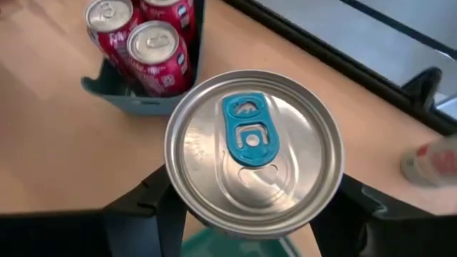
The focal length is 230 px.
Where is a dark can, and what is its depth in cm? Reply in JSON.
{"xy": [156, 45], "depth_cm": 24.7}
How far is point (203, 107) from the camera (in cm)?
8.4
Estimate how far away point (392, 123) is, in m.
0.347
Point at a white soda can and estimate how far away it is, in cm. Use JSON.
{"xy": [429, 163], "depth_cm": 27.8}
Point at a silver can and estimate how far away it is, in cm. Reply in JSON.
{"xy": [254, 158], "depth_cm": 7.3}
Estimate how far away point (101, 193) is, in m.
0.314
